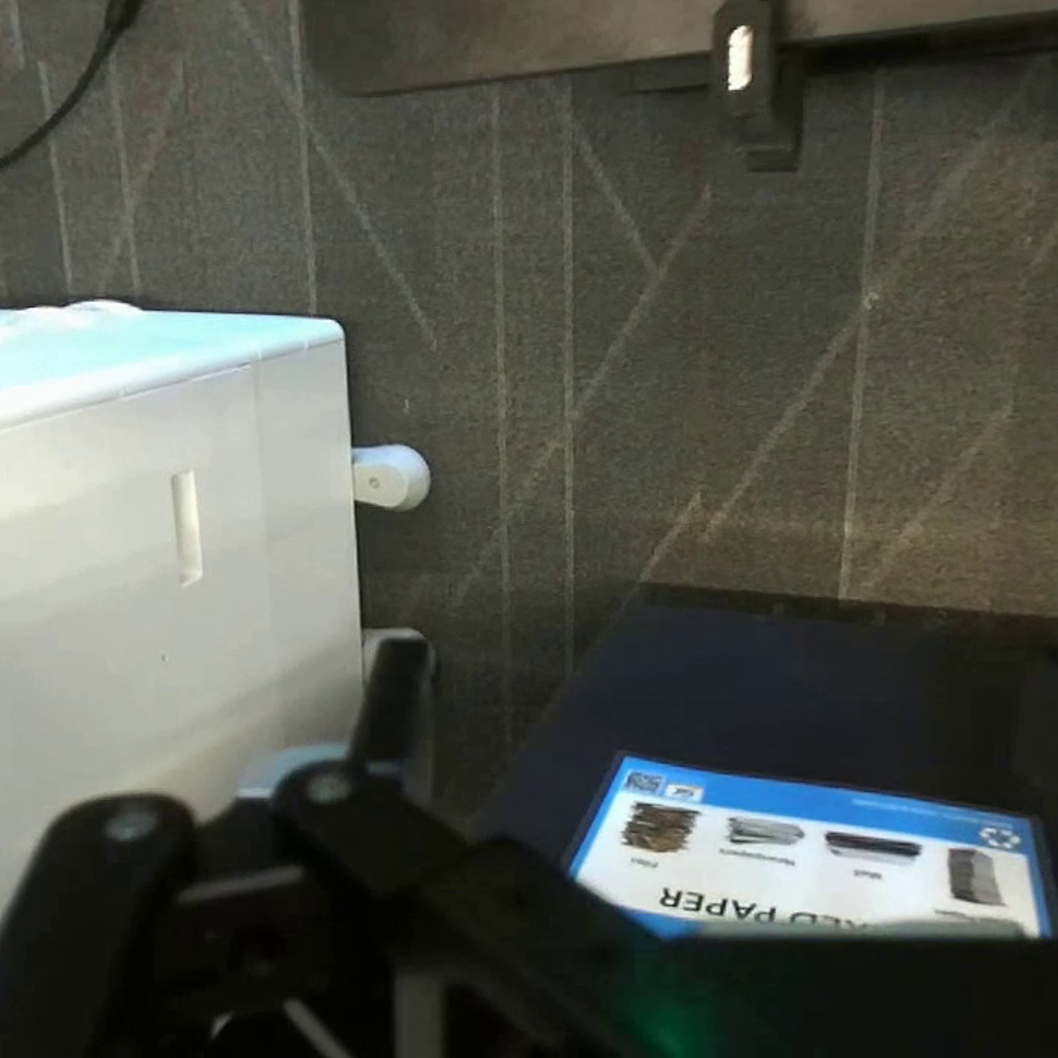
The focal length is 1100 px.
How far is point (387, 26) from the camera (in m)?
0.434
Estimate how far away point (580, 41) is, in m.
0.411
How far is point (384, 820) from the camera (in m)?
0.109
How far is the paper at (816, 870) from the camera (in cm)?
65.8
